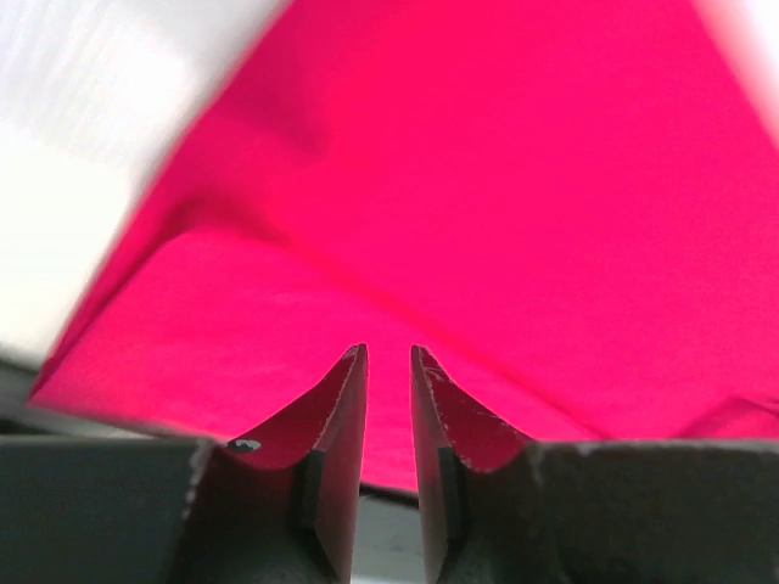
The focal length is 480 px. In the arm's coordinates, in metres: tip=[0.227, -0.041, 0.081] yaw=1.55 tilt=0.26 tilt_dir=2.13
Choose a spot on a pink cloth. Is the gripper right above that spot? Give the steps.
Pink cloth: pixel (487, 183)
Spot straight below the gripper: (351, 230)
Error right in the picture ≈ 0.059 m
Error up in the picture ≈ 0.014 m
Picture right, in the arm's axes = (cos(yaw), sin(yaw)) = (cos(1.55), sin(1.55)) = (0.021, 1.000)
Picture up, in the arm's axes = (-sin(yaw), cos(yaw)) = (-1.000, 0.021)
Move = error right × picture right + error up × picture up = 0.059 × (0.021, 1.000) + 0.014 × (-1.000, 0.021) = (-0.013, 0.059) m
Target = tip + move = (0.227, -0.041) + (-0.013, 0.059) = (0.214, 0.018) m
Distance to move = √((-0.013)² + 0.059²) = 0.060 m
Lined up (within 0.02 m)? 0.060 ≥ 0.02, so no
